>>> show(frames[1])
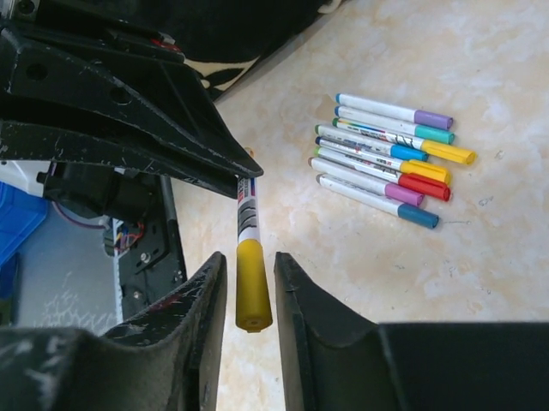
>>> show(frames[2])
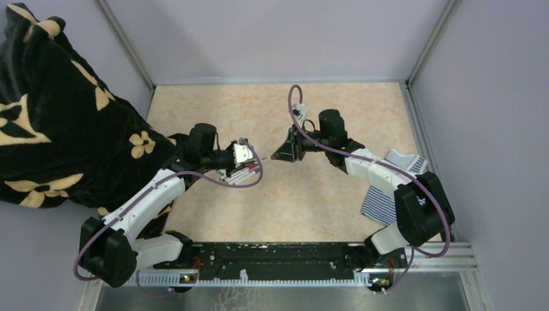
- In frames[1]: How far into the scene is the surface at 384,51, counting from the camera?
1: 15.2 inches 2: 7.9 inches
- 1
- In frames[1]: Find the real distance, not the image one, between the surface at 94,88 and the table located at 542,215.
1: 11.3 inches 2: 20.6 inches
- 1
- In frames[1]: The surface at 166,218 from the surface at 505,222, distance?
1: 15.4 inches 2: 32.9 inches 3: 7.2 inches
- 1
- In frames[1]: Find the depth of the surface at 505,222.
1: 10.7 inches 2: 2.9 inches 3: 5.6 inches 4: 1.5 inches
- 1
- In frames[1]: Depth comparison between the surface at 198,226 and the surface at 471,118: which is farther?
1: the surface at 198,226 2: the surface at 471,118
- 1
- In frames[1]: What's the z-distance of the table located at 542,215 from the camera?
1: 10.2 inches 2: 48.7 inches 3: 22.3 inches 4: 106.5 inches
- 1
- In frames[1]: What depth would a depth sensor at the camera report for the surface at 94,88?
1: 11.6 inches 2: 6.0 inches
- 2
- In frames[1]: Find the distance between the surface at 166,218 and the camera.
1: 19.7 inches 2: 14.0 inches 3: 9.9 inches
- 1
